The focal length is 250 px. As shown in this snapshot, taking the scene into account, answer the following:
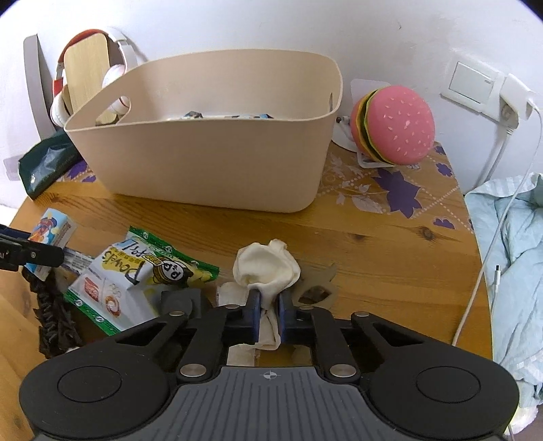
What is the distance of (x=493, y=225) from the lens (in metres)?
0.328

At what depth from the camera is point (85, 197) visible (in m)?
0.311

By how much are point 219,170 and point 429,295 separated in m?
0.234

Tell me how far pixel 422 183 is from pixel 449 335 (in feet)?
0.671

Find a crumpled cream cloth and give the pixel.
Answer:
[268,265]

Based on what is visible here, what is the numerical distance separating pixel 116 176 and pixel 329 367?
0.952 feet

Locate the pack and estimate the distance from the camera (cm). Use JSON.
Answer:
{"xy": [56, 226], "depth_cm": 18.8}

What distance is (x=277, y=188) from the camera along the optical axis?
0.758ft

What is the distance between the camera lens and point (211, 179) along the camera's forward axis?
23.0 cm

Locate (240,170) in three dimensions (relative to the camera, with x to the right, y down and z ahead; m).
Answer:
(-0.024, -0.068, 0.213)

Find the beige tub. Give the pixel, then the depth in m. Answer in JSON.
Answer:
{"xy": [203, 163], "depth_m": 0.210}

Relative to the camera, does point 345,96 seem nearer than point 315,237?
No

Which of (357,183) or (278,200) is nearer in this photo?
(278,200)

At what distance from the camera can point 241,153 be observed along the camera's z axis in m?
0.194

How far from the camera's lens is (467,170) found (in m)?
0.392

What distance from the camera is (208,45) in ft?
0.979

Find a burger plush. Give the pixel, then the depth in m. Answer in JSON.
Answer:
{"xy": [393, 126], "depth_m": 0.222}

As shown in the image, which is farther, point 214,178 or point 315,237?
point 315,237

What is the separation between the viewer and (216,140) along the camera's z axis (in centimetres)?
18.3

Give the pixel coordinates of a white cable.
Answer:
(488,251)

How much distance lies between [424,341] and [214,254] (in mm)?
212

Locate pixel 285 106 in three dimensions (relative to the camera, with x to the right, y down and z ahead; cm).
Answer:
(2.3, -20.6, 33.1)
